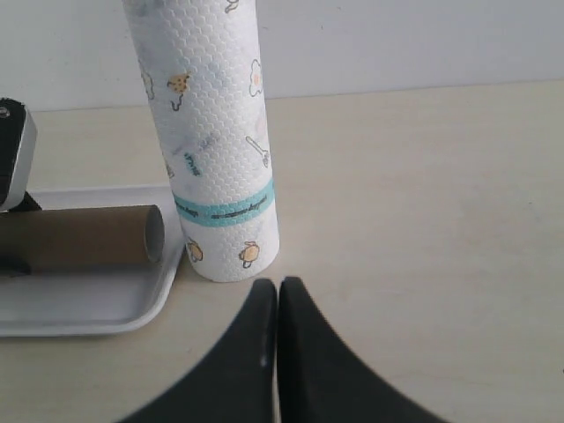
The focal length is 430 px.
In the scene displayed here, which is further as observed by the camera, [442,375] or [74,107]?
[74,107]

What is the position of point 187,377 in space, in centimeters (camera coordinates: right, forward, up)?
(-1.5, 7.1, -3.0)

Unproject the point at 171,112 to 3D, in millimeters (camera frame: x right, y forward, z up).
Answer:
(-71, 284, 53)

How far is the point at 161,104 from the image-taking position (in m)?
0.284

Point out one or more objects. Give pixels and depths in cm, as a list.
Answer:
- tray [87, 309]: 35.3 cm
- roll [215, 150]: 29.6 cm

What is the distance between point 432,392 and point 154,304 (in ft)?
0.674

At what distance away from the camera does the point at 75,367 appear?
0.312 m

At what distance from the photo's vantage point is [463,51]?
620 millimetres

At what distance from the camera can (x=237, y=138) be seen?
0.976 ft

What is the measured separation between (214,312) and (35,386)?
13.0cm

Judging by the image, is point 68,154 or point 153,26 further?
point 68,154

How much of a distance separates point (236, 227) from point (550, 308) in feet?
0.763

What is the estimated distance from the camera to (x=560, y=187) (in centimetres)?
42.3

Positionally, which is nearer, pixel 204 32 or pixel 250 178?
pixel 204 32

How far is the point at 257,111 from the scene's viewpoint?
0.303 metres

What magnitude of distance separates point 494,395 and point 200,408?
263 mm

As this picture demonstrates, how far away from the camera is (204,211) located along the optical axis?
32.5 centimetres

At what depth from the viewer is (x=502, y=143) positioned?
50.1cm
